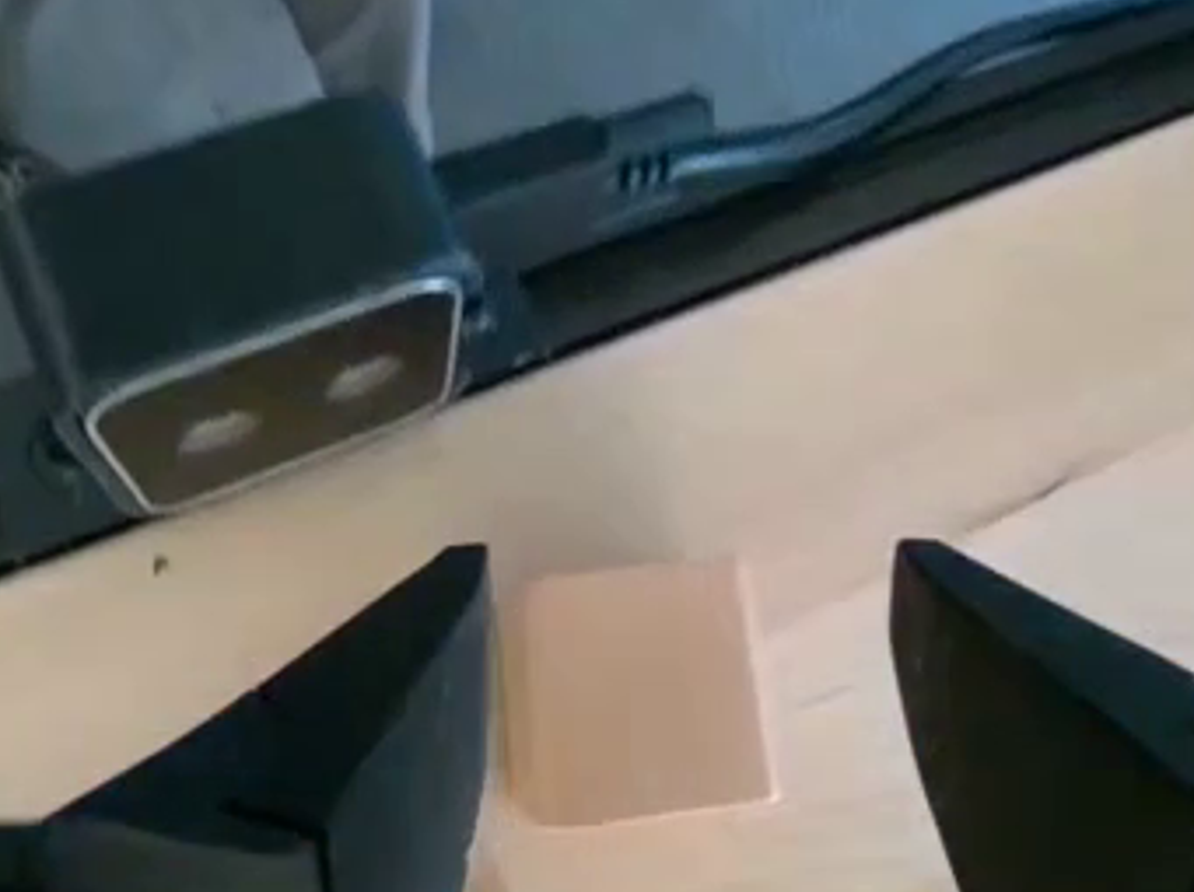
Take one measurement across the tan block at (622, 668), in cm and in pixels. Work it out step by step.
True size ~ 3.0 cm
Edge pixels: (609, 567), (641, 817)
Size in the image = sqrt((641 - 609)**2 + (817 - 567)**2) = 252 px
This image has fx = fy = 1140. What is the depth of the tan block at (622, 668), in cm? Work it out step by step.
Depth = focal length * true size / size in the image = 1140 * 3.0 / 252 = 13.6 cm
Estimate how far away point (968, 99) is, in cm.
20.9
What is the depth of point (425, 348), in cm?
13.7
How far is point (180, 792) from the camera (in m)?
0.062
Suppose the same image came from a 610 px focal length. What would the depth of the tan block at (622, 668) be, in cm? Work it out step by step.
Depth = focal length * true size / size in the image = 610 * 3.0 / 252 = 7.3 cm
